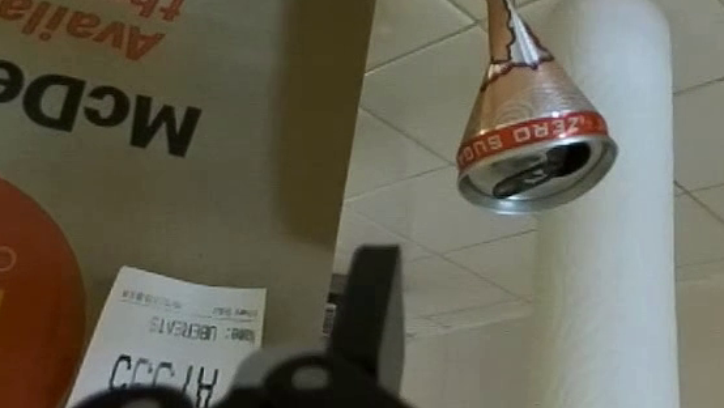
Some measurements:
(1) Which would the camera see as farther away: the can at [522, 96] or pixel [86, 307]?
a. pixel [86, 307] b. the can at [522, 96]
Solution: a
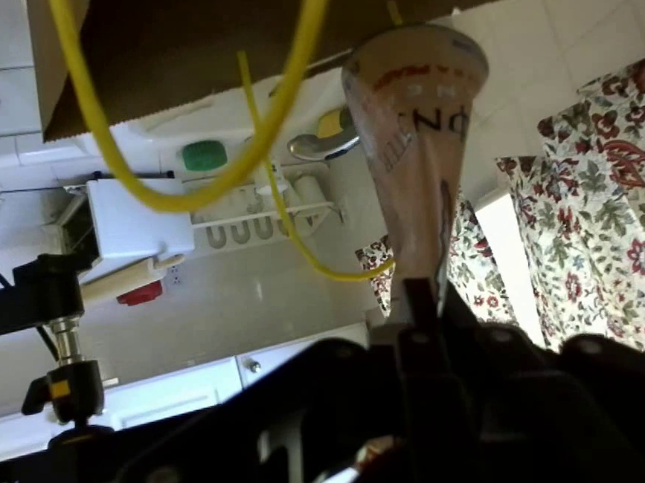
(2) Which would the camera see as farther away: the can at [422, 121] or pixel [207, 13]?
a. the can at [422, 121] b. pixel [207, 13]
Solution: b
